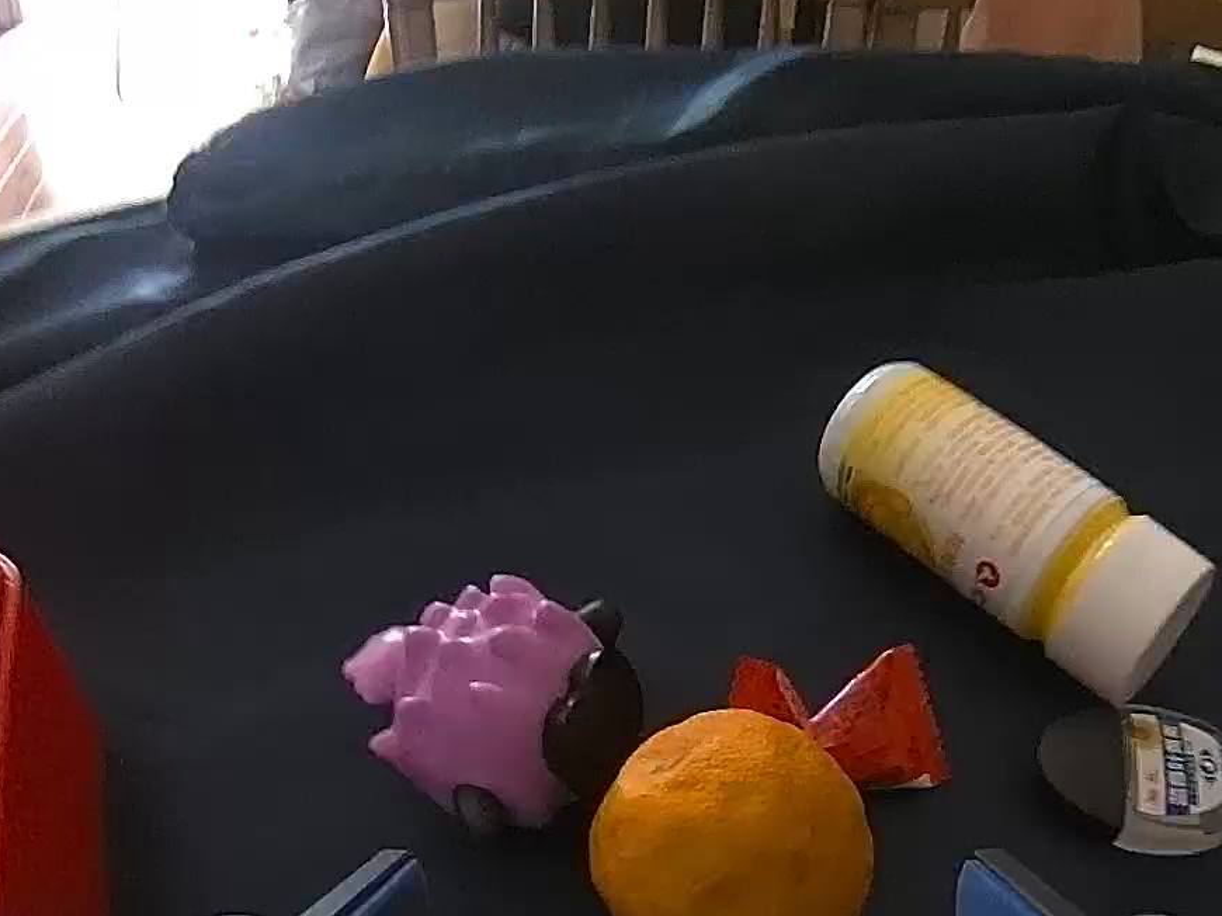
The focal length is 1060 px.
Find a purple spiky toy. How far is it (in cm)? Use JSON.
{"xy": [513, 697], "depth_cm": 20.8}
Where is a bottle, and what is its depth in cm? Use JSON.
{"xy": [943, 475], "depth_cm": 26.5}
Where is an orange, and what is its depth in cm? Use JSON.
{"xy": [732, 856], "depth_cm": 18.3}
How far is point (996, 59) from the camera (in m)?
0.407
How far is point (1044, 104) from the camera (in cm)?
39.9
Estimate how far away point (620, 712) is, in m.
0.223
